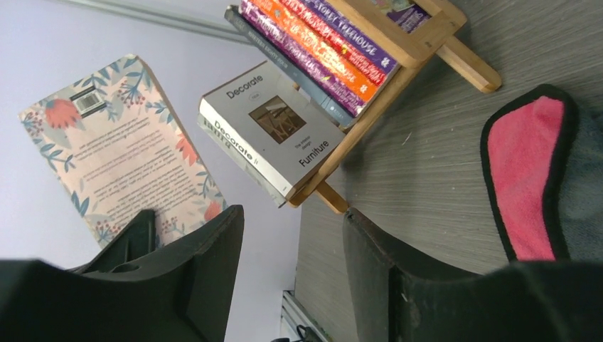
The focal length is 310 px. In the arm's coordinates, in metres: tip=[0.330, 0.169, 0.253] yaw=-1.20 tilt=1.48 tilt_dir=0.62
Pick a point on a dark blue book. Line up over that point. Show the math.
Dark blue book: at (340, 114)
Spot straight below the gripper: (589, 244)
Error right in the image ≈ -0.122 m
Error up in the image ≈ 0.167 m
Image right, in the arm's axes = (cos(yaw), sin(yaw)) = (cos(-1.20), sin(-1.20)) = (0.362, -0.932)
Image up, in the arm's axes = (-sin(yaw), cos(yaw)) = (0.932, 0.362)
Move = error right × image right + error up × image up = -0.122 × (0.362, -0.932) + 0.167 × (0.932, 0.362) = (0.111, 0.174) m
Target = tip + move = (0.330, 0.169) + (0.111, 0.174) = (0.441, 0.343) m
Length of the move = √(0.111² + 0.174²) = 0.206 m
Lined up already (within 0.02 m)? 0.206 ≥ 0.02, so no
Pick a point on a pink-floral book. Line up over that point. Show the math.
Pink-floral book: at (103, 127)
Spot straight below the gripper: (589, 244)
Error right in the image ≈ -0.172 m
Error up in the image ≈ 0.125 m
Image right, in the arm's axes = (cos(yaw), sin(yaw)) = (cos(-1.20), sin(-1.20)) = (0.362, -0.932)
Image up, in the arm's axes = (-sin(yaw), cos(yaw)) = (0.932, 0.362)
Move = error right × image right + error up × image up = -0.172 × (0.362, -0.932) + 0.125 × (0.932, 0.362) = (0.054, 0.206) m
Target = tip + move = (0.330, 0.169) + (0.054, 0.206) = (0.384, 0.375) m
Length of the move = √(0.054² + 0.206²) = 0.213 m
Lined up already (within 0.02 m)? 0.213 ≥ 0.02, so no
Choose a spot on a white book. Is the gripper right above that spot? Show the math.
White book: at (279, 131)
Spot straight below the gripper: (589, 244)
Error right in the image ≈ -0.287 m
Error up in the image ≈ 0.237 m
Image right, in the arm's axes = (cos(yaw), sin(yaw)) = (cos(-1.20), sin(-1.20)) = (0.362, -0.932)
Image up, in the arm's axes = (-sin(yaw), cos(yaw)) = (0.932, 0.362)
Move = error right × image right + error up × image up = -0.287 × (0.362, -0.932) + 0.237 × (0.932, 0.362) = (0.117, 0.353) m
Target = tip + move = (0.330, 0.169) + (0.117, 0.353) = (0.447, 0.522) m
Length of the move = √(0.117² + 0.353²) = 0.372 m
Lined up (within 0.02 m)? 0.372 ≥ 0.02, so no
